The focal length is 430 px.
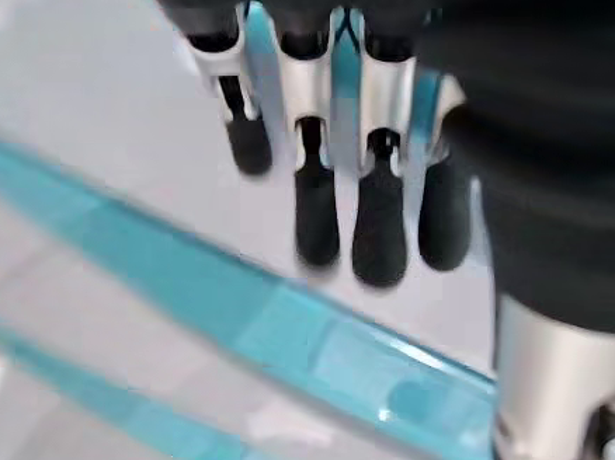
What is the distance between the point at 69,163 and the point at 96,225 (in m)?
0.022

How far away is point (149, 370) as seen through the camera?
0.640 ft

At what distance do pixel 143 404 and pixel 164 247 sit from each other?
0.095m

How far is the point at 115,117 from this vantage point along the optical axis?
0.146 metres

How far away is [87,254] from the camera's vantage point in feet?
0.576

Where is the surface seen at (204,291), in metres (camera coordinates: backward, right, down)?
(-0.165, -0.038, 0.024)

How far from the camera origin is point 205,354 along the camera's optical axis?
0.590 ft

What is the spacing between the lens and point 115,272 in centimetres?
17.5

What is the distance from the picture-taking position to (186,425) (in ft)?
0.676

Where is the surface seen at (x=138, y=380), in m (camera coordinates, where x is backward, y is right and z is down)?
(-0.201, -0.078, 0.070)

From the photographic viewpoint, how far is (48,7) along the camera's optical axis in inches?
5.45

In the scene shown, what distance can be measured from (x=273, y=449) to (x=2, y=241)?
0.143 metres

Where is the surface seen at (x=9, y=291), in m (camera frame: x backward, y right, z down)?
(-0.200, -0.129, 0.028)

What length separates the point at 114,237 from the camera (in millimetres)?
167

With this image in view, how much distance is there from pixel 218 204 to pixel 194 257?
0.025 metres

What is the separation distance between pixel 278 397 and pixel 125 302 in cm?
7.4

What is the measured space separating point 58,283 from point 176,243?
0.066 metres

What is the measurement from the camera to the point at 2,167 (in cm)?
17.0
